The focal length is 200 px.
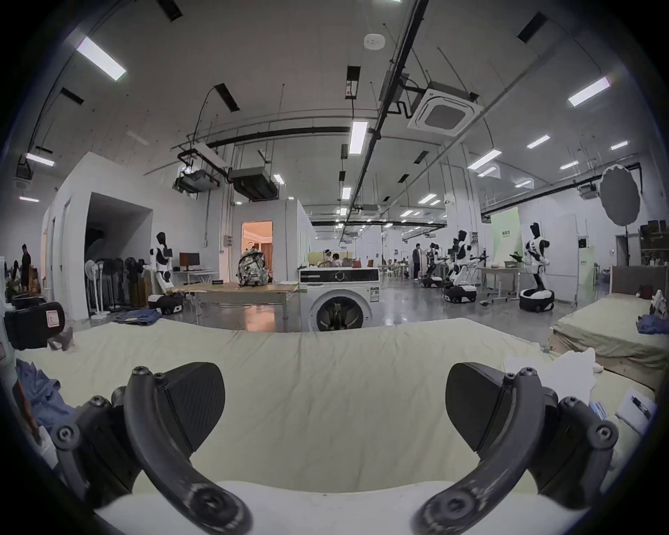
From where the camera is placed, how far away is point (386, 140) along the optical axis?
18.848ft

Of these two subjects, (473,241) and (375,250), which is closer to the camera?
(473,241)

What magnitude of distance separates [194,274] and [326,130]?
5023 millimetres

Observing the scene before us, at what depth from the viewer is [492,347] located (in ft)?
1.72

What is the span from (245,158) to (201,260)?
404.7 cm

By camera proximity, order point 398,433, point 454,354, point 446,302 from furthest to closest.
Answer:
1. point 446,302
2. point 454,354
3. point 398,433

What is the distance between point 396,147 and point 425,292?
5168mm

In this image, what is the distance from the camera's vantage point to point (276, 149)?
242.24 inches

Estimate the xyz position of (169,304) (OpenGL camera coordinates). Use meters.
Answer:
(-2.954, -0.667, -2.698)

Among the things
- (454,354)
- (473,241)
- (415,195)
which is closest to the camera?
(454,354)

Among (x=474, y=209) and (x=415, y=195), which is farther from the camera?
(x=415, y=195)

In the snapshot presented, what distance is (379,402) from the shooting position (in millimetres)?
367

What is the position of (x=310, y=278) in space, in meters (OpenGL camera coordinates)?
(-0.169, -0.077, -1.400)

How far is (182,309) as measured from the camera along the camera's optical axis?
3151 mm

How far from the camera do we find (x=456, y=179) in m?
5.58

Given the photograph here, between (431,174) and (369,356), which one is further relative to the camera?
(431,174)

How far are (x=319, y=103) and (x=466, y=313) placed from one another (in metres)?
5.92

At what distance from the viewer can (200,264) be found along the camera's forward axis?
5.26m

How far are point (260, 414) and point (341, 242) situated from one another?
7570mm

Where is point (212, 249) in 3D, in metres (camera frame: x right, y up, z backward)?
(-3.780, 0.572, -5.384)

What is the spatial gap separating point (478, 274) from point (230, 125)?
8.55 meters

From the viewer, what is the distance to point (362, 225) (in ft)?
25.12

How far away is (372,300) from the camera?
141.2cm
